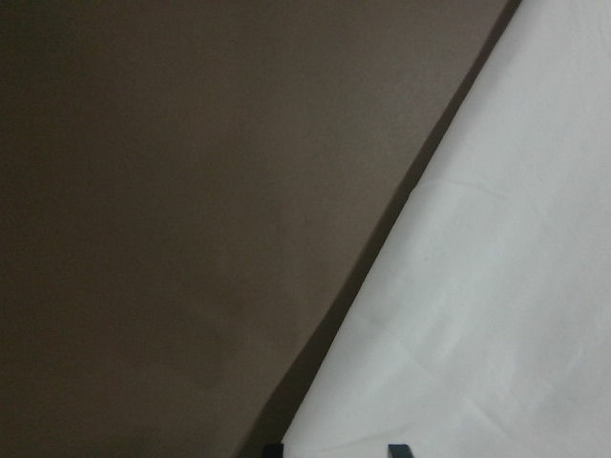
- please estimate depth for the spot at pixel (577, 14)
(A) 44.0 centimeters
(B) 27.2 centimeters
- B
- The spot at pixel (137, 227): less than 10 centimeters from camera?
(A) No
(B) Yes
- A
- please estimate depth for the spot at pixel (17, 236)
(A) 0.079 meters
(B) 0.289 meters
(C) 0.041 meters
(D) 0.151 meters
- D
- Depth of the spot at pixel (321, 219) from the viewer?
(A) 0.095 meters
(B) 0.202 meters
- B
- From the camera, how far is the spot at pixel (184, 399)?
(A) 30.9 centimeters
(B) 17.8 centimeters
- B
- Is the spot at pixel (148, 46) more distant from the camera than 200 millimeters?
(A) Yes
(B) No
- B
